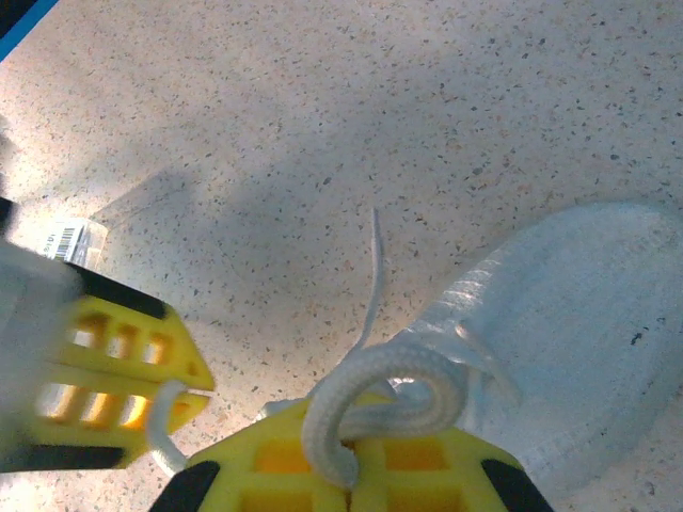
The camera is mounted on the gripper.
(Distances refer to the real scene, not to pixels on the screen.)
The distance from pixel (18, 144) to pixel (195, 392) is 36.2 cm.
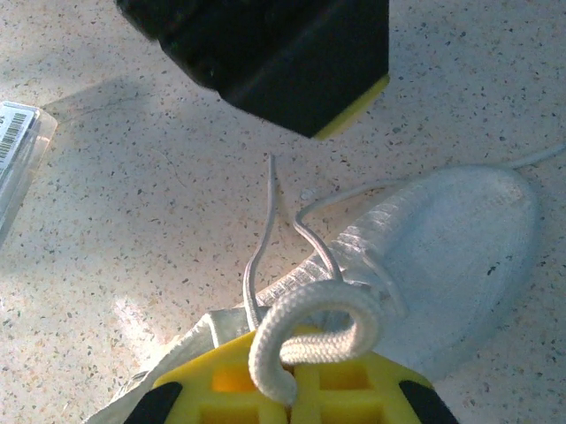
The distance from the shoe @ (442, 256) to pixel (72, 374) is 23.1 cm.
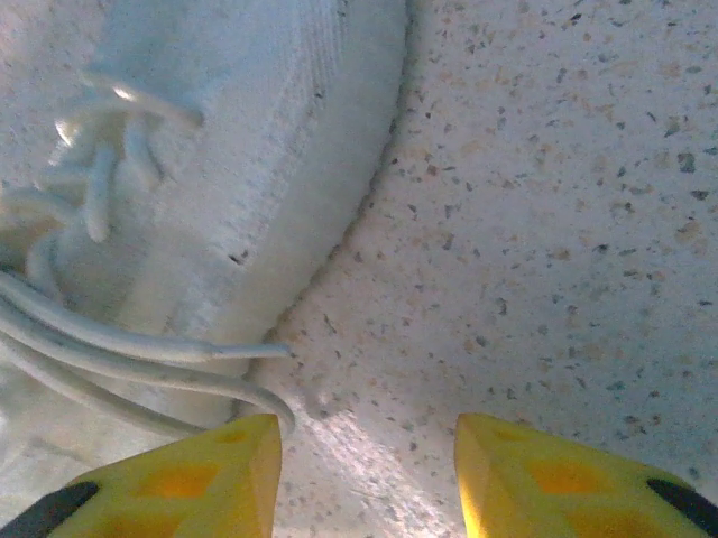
The distance from the shoe @ (224, 135) to pixel (45, 80) is 15.7 cm.
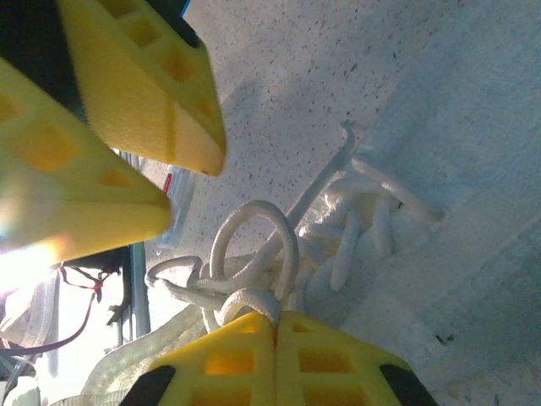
The distance from the loose knot @ (246, 280) to pixel (108, 149) is 5.4 cm.
